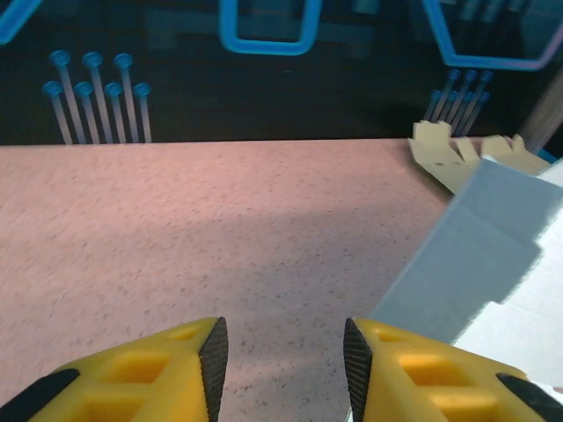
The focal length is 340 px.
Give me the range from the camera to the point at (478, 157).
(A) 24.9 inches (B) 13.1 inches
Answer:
(A) 24.9 inches
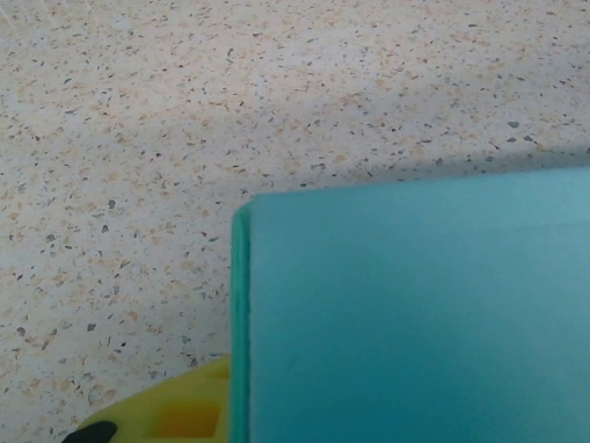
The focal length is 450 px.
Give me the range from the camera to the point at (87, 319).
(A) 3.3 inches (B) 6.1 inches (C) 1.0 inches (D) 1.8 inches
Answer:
(B) 6.1 inches
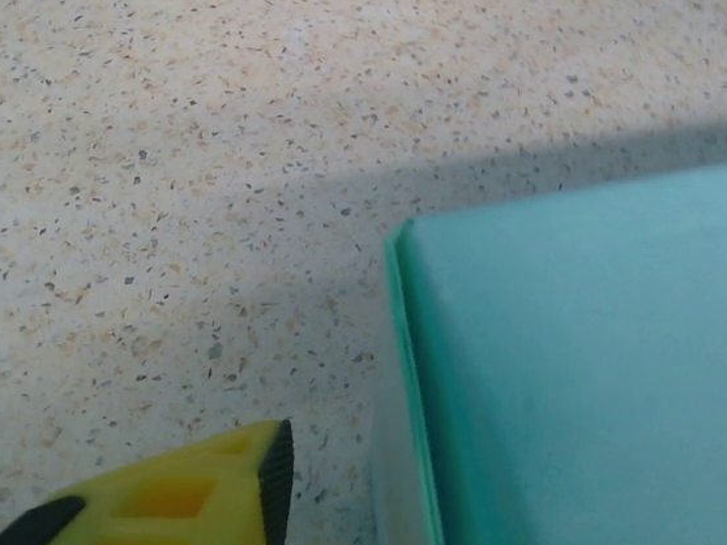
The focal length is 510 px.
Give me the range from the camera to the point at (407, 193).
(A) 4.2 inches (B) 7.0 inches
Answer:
(B) 7.0 inches
